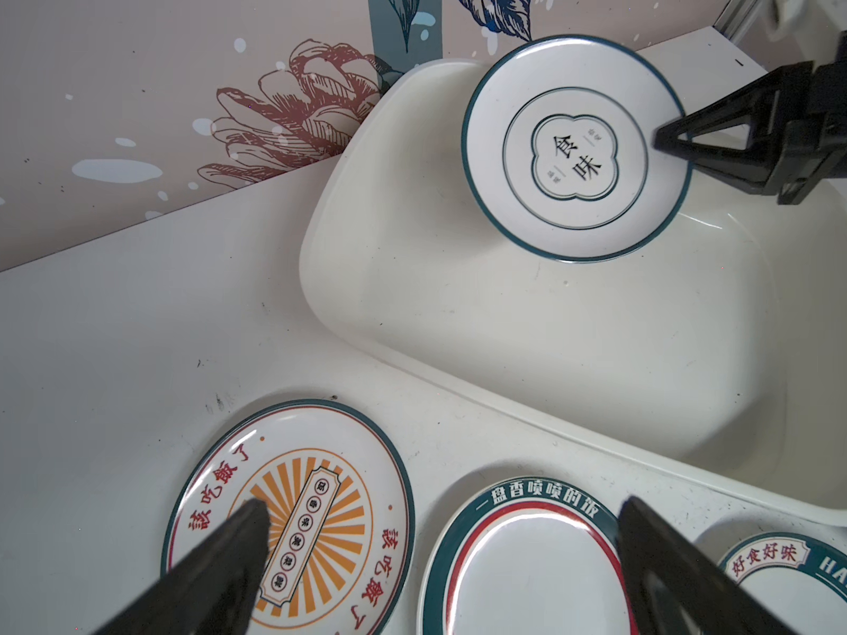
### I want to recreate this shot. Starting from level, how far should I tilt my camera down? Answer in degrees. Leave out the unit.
66

